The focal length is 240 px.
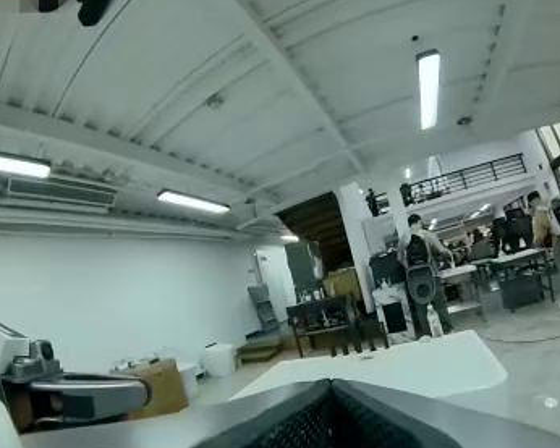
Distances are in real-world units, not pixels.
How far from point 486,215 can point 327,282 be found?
4732 millimetres

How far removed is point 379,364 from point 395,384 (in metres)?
0.32

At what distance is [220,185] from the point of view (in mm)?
3403

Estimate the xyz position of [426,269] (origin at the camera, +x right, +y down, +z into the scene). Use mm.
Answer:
(1627, 477, 2376)

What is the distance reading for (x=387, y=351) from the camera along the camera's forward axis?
1.33 metres

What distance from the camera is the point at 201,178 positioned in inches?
123.26

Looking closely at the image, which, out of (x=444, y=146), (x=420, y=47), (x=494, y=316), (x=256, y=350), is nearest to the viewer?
(x=420, y=47)

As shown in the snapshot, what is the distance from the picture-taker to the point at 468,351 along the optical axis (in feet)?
2.95

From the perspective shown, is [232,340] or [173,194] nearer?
[173,194]

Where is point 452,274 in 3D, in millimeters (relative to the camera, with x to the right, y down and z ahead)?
(2296, 624, 2706)

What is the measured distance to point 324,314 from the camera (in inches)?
143.86

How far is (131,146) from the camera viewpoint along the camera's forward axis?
2391mm

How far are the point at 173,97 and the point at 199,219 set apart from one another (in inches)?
114.74

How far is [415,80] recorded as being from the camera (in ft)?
7.14

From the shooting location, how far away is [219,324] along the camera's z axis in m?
4.45

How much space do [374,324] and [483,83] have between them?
3.64 m

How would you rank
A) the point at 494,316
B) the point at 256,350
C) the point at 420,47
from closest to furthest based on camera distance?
1. the point at 420,47
2. the point at 494,316
3. the point at 256,350

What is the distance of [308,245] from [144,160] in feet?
9.57

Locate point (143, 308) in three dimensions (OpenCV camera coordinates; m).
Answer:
(-2.115, 1.193, 3.467)

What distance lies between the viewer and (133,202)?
3616 millimetres

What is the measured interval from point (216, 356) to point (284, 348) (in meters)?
1.23

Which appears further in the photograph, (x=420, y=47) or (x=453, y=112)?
(x=453, y=112)

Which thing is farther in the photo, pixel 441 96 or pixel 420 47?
pixel 441 96
